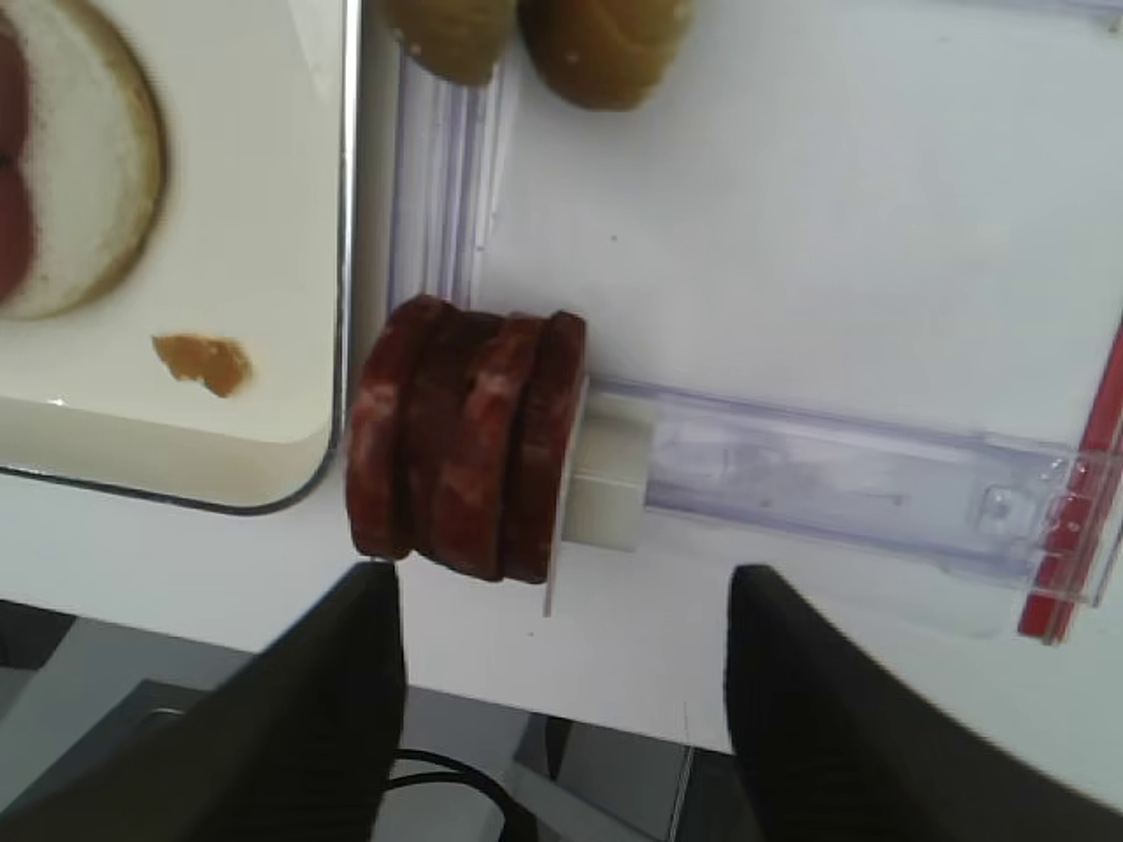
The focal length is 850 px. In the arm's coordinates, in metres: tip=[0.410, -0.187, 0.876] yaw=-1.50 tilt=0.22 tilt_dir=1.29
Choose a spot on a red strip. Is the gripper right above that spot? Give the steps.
Red strip: at (1046, 618)
Where the gripper would land: (630, 445)
Error right in the image ≈ 0.104 m
Error up in the image ≈ -0.055 m
Image right, in the arm's axes = (cos(yaw), sin(yaw)) = (cos(-1.50), sin(-1.50)) = (0.071, -0.997)
Image up, in the arm's axes = (-sin(yaw), cos(yaw)) = (0.997, 0.071)
Move = error right * image right + error up * image up = 0.104 * (0.071, -0.997) + (-0.055) * (0.997, 0.071) = (-0.047, -0.108) m
Target = tip + move = (0.410, -0.187) + (-0.047, -0.108) = (0.363, -0.295) m
Distance to move = sqrt((-0.047)^2 + (-0.108)^2) = 0.118 m
Lined up (within 0.02 m)? 0.118 >= 0.02, so no
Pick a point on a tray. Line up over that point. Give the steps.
Tray: at (255, 78)
Where the gripper would land: (630, 445)
Error right in the image ≈ -0.098 m
Error up in the image ≈ 0.077 m
Image right, in the arm's axes = (cos(yaw), sin(yaw)) = (cos(-1.50), sin(-1.50)) = (0.071, -0.997)
Image up, in the arm's axes = (-sin(yaw), cos(yaw)) = (0.997, 0.071)
Move = error right * image right + error up * image up = -0.098 * (0.071, -0.997) + 0.077 * (0.997, 0.071) = (0.070, 0.103) m
Target = tip + move = (0.410, -0.187) + (0.070, 0.103) = (0.480, -0.084) m
Distance to move = sqrt(0.070^2 + 0.103^2) = 0.125 m
Lined up to begin with (within 0.02 m)? 0.125 >= 0.02, so no
